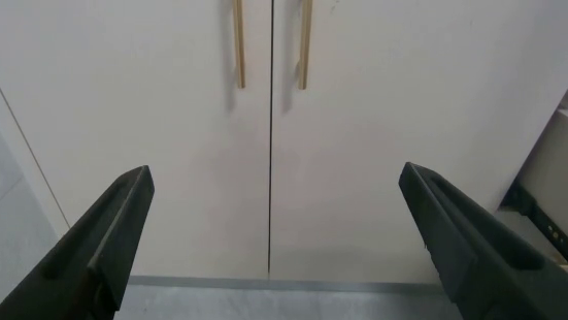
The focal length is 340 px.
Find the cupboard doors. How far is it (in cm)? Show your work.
Location: (389, 155)
Opposite edges: (273, 141), (535, 141)
Apparent size = 535 − 273 = 262 px
Physical size ≈ 40.0 cm
Distance = focal length × physical size / apparent size = 340 × 40.0 / 262 = 51.9 cm
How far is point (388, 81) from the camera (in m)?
0.46
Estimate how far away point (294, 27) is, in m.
0.42
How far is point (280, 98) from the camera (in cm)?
48.6
